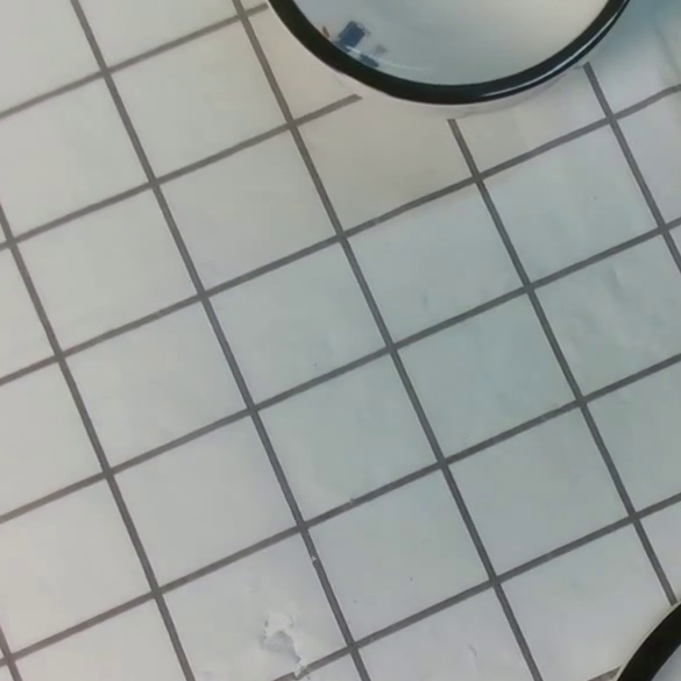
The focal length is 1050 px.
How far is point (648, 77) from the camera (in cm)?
33.8
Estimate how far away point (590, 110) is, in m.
0.337
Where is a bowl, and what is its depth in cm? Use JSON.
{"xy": [446, 26], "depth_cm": 31.8}
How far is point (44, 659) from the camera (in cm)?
31.5
